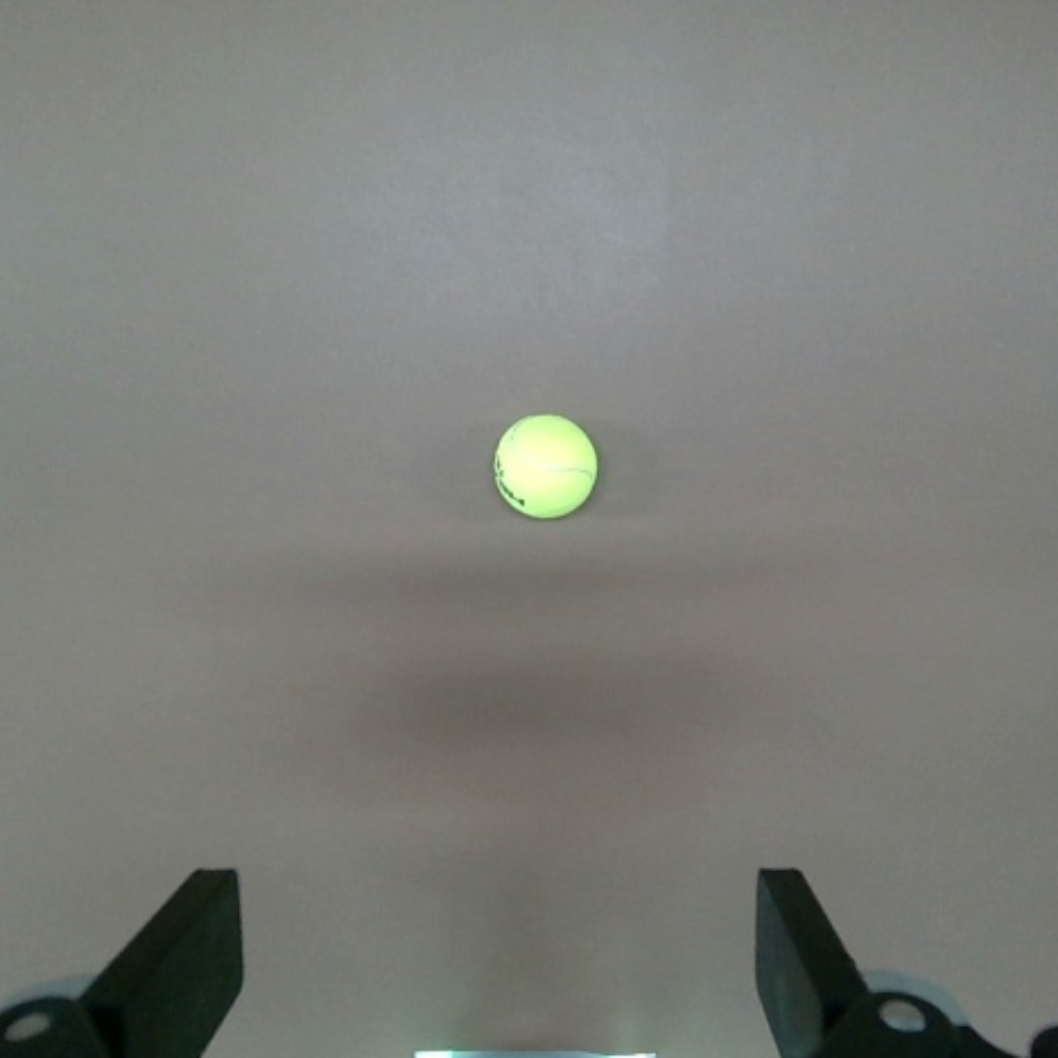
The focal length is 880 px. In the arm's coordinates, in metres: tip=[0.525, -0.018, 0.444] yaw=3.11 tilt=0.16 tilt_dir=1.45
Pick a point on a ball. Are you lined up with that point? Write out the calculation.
Ball: at (543, 464)
Where the gripper would land: (548, 497)
Gap right in the picture ≈ -0.003 m
Gap up in the picture ≈ 0.022 m
Picture right, in the arm's axes = (cos(yaw), sin(yaw)) = (cos(3.11), sin(3.11)) = (-1.000, 0.032)
Picture up, in the arm's axes = (-sin(yaw), cos(yaw)) = (-0.032, -1.000)
Move = gap right × picture right + gap up × picture up = -0.003 × (-1.000, 0.032) + 0.022 × (-0.032, -1.000) = (0.002, -0.022) m
New position = tip + move = (0.525, -0.018) + (0.002, -0.022) = (0.527, -0.040) m
Distance to move = √(0.002² + (-0.022)²) = 0.022 m
Lined up (within 0.02 m)? 0.022 ≥ 0.02, so no
